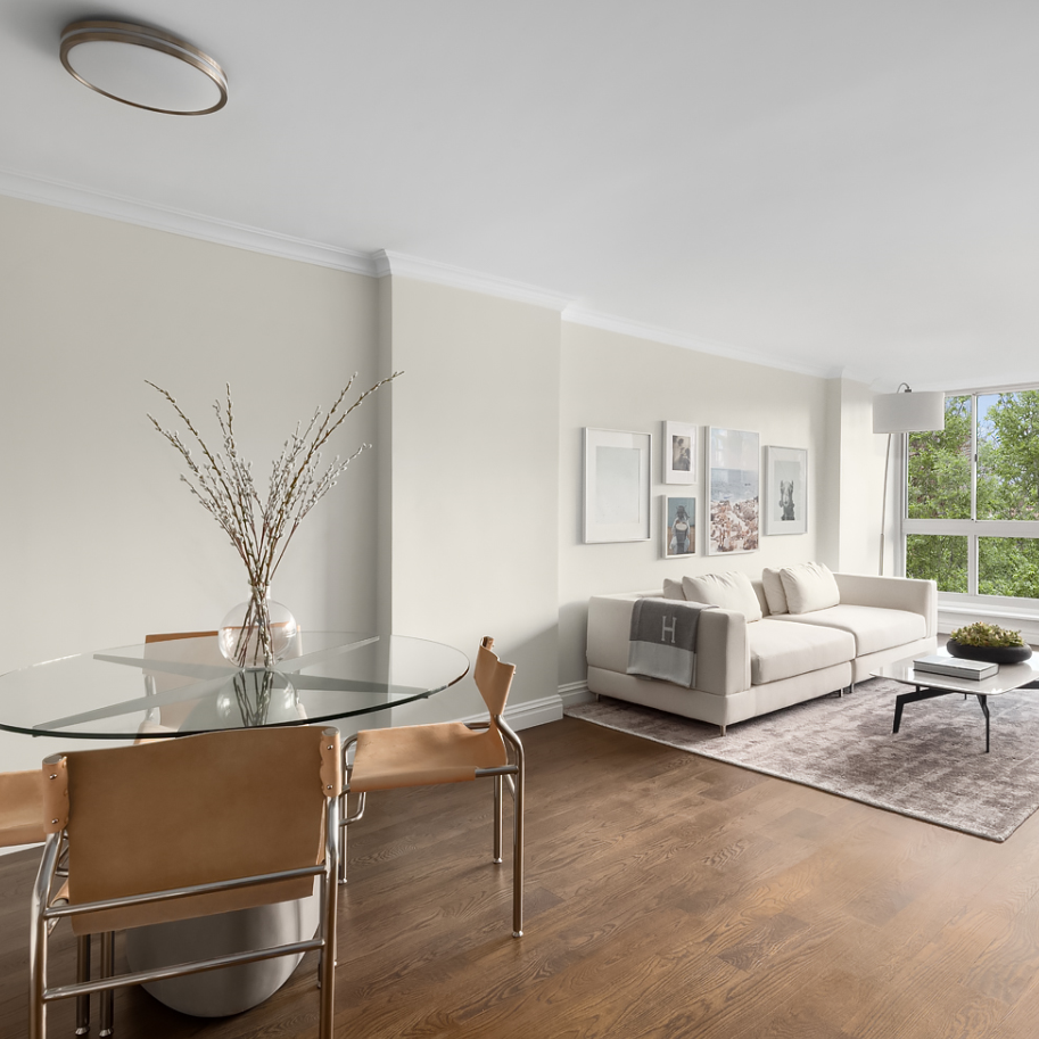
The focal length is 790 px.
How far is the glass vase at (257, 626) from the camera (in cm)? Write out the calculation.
Edge pixels: (218, 630), (298, 630)
Physical span ≈ 23.6 cm
Span in the image = 298 − 218 = 80 px
Distance = focal length × physical span / span in the image = 790 × 23.6 / 80 = 233.1 cm
